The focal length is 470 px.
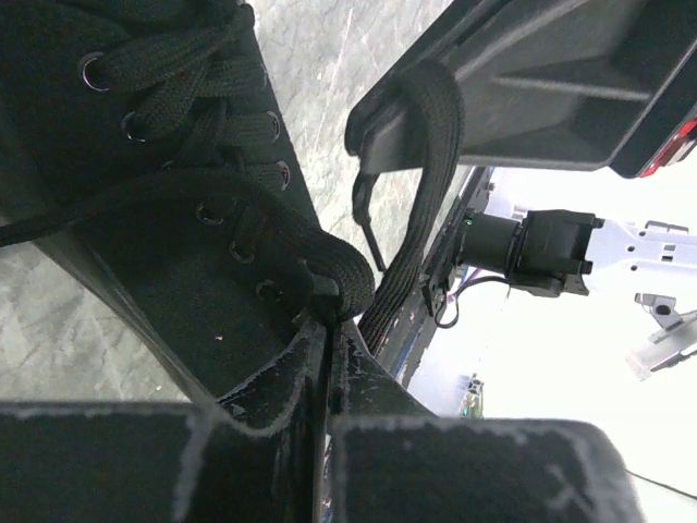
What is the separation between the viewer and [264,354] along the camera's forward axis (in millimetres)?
185

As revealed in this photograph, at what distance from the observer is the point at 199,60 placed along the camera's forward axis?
0.122 meters

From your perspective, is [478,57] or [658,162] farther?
[658,162]

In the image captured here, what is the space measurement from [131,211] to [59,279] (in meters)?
0.045

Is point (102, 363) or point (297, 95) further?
point (297, 95)

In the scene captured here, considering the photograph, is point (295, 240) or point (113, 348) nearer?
point (295, 240)

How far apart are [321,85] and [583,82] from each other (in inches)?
6.31

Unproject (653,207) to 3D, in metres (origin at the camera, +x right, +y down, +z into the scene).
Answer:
(0.495, -0.087, 0.751)

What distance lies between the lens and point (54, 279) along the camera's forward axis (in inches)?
6.00

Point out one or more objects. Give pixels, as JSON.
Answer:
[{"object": "lace", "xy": [342, 268]}]

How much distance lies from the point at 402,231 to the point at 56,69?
1.058 ft

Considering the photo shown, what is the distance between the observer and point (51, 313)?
15.4cm

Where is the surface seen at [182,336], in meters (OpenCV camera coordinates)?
(-0.057, 0.026, 0.163)

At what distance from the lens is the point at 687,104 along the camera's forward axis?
0.399ft

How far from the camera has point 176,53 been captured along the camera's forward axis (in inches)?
4.63

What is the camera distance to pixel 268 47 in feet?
0.694

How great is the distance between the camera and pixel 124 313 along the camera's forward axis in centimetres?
16.1

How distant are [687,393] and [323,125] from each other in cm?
229.6
